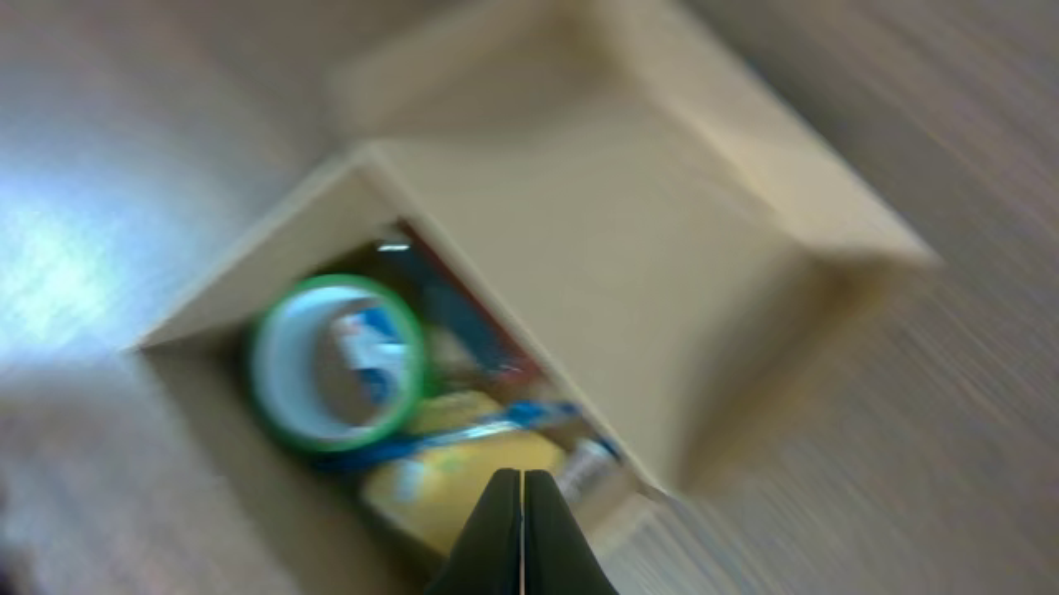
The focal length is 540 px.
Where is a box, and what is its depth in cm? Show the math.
Pixel: (652, 222)
Edges: (362, 58), (669, 493)
Size in the image = √((669 - 362)² + (493 - 58)²) = 532 px
Physical size ≈ 21.5 cm
Distance from the camera = focal length × physical size / size in the image = 540 × 21.5 / 532 = 21.8 cm
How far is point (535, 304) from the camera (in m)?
0.221
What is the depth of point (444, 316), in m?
0.284
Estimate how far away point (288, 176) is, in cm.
34.3
